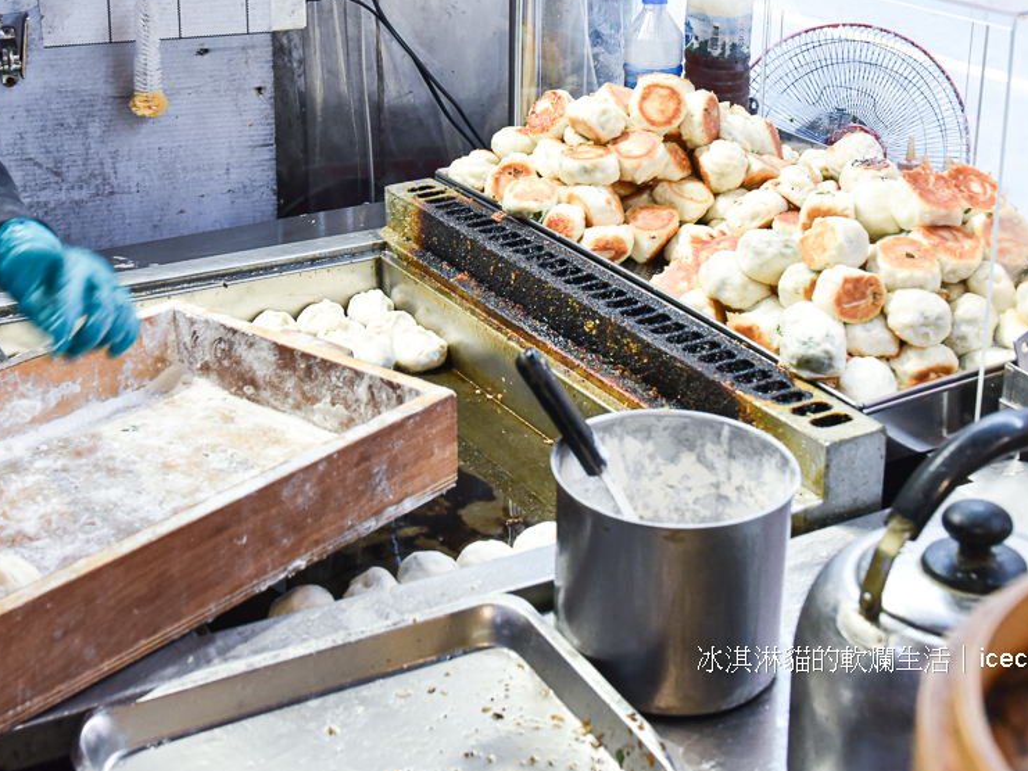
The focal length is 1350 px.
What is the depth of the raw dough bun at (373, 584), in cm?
150.1
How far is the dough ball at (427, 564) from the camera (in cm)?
152.7
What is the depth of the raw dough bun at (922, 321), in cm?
176.8
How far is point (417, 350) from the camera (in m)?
2.141
